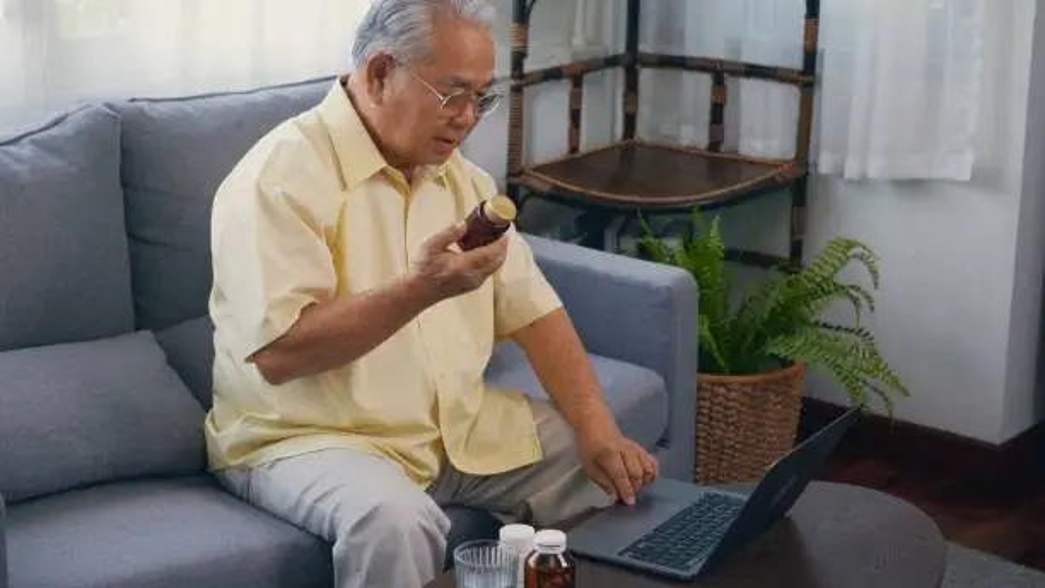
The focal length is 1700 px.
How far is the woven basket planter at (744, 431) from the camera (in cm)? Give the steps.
Edge pixels: (750, 374), (750, 482)
Actual size ~ 21.0 cm
Size in pixels = 482 - 374 = 108 px
Distance from the camera = focal length * actual size / size in pixels = 1700 * 21.0 / 108 = 330.6 cm
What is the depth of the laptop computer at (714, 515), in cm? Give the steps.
Edge pixels: (583, 556), (858, 408)
Actual size ~ 39.3 cm
Size in pixels = sqrt((858 - 583)**2 + (556 - 408)**2) = 312 px
Distance from the camera = focal length * actual size / size in pixels = 1700 * 39.3 / 312 = 214.1 cm
